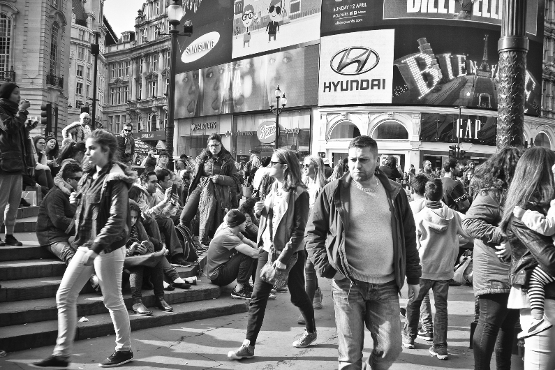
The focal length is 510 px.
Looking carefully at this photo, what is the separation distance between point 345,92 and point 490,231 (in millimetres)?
34699

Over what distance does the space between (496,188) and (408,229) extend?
39.4 inches

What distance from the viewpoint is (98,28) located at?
77.7 m

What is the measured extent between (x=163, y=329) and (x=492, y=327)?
347 centimetres

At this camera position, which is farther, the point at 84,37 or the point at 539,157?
the point at 84,37

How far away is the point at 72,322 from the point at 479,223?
348 centimetres

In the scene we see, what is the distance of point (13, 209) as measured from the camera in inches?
261

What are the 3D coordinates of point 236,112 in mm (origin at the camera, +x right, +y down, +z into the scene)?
(-3767, -6701, 46778)

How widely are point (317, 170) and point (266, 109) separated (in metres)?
37.2

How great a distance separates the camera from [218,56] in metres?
49.3

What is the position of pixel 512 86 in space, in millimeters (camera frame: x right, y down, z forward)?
(2531, -1066, 5382)

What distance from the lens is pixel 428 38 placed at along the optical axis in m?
35.1

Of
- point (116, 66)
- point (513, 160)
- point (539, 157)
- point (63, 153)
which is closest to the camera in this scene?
point (539, 157)

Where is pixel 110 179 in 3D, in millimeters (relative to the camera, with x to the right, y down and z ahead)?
(-1434, -45, 4422)

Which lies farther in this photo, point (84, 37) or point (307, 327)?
point (84, 37)

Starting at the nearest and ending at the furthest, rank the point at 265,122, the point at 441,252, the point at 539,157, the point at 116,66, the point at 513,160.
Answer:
the point at 539,157, the point at 513,160, the point at 441,252, the point at 265,122, the point at 116,66

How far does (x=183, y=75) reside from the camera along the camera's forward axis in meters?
54.1

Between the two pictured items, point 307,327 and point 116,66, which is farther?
point 116,66

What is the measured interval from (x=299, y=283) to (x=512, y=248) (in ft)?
7.70

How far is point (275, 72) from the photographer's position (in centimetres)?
4278

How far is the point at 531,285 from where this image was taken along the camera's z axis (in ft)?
9.88

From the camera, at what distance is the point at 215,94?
49.6 m

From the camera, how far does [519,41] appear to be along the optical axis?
5.39 metres
